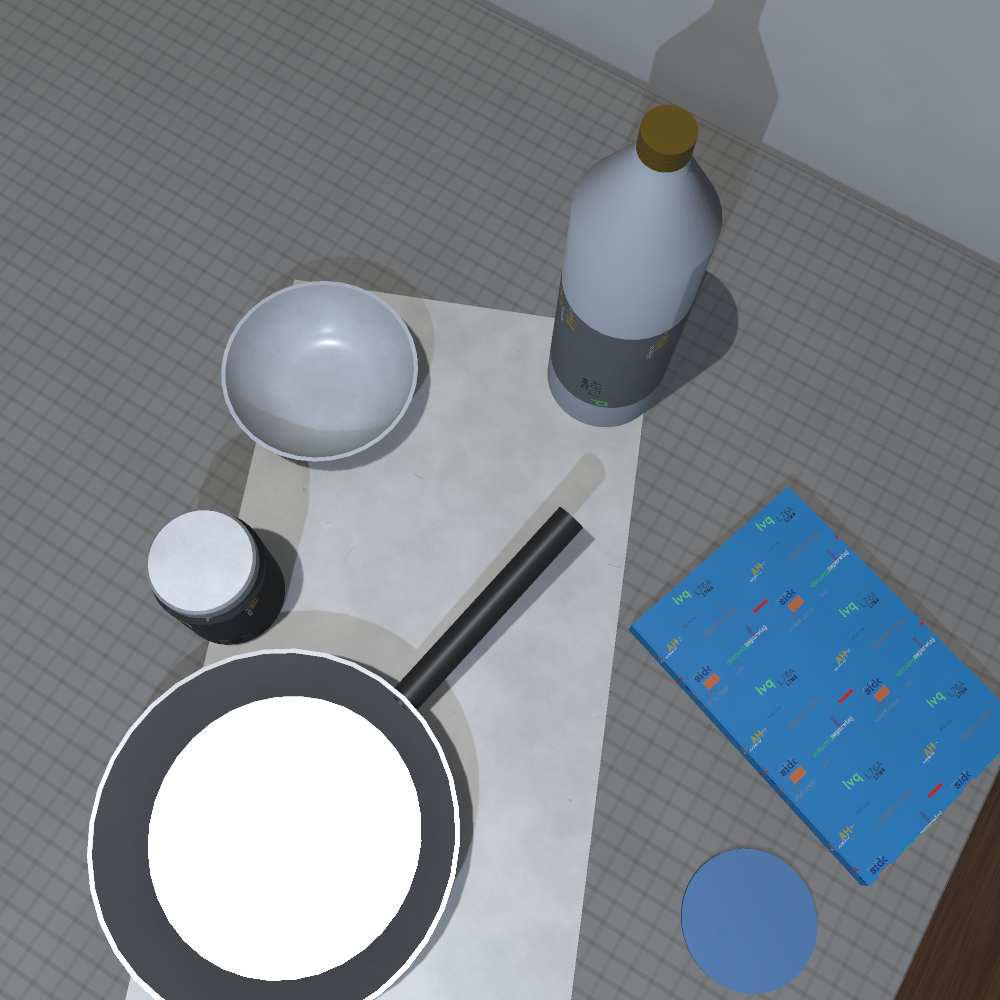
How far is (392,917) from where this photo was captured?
738mm

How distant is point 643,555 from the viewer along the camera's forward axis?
2.693ft

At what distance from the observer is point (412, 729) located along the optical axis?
2.451 feet

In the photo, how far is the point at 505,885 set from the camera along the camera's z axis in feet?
2.46

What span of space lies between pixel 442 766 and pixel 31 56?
2.282 feet

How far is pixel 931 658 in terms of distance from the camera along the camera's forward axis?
2.569 feet

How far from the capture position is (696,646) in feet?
2.57

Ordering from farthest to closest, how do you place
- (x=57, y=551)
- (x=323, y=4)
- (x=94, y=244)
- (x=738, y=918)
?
(x=323, y=4) → (x=94, y=244) → (x=57, y=551) → (x=738, y=918)

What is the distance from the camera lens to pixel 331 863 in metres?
0.75

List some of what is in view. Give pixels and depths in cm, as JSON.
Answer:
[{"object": "coaster", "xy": [749, 921], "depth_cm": 74.3}, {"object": "pan", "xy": [288, 818], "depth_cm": 75.6}]

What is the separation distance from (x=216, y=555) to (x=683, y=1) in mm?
556

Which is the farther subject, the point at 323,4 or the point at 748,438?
the point at 323,4

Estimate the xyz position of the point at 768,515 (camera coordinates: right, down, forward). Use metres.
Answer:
(0.198, 0.011, 0.812)

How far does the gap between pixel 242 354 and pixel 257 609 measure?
20.7 centimetres

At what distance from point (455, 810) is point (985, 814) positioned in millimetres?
739

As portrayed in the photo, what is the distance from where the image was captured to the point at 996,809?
1.17 meters

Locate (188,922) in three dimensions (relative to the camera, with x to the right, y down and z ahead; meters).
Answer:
(-0.208, 0.282, 0.735)

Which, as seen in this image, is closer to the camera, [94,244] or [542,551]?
[542,551]
